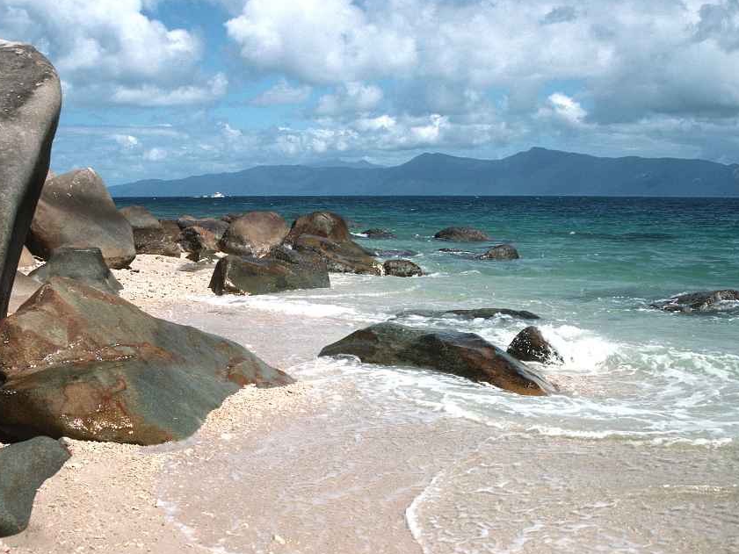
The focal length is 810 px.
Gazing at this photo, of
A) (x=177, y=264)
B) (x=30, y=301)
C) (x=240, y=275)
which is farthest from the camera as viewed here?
(x=177, y=264)

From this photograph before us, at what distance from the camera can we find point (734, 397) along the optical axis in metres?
8.46

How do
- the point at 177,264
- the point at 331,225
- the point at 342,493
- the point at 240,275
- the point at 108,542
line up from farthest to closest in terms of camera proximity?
the point at 331,225 → the point at 177,264 → the point at 240,275 → the point at 342,493 → the point at 108,542

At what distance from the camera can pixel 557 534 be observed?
475 centimetres

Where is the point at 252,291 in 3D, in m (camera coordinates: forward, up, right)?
(15.23, -0.28, -2.22)

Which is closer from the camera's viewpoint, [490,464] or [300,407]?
[490,464]

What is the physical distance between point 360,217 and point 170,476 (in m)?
58.0

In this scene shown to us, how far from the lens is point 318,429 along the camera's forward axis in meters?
6.62

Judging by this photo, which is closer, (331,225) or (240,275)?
(240,275)

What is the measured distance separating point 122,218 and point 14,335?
12441 millimetres

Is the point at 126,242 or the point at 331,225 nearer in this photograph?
the point at 126,242

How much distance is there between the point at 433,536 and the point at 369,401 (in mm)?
2921

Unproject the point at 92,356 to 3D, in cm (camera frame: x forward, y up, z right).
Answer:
(625, -63, -217)

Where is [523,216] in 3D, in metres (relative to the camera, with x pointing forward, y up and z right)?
(66.48, 4.97, 12.60)

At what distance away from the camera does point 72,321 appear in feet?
21.0

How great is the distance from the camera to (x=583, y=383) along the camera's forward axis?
29.4 ft

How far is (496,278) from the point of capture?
2103 centimetres

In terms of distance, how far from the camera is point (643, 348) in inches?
428

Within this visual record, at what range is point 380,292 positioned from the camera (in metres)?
17.0

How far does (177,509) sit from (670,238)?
37.4 meters

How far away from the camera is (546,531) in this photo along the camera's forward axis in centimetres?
478

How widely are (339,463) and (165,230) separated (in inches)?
782

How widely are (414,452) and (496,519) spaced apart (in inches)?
50.9
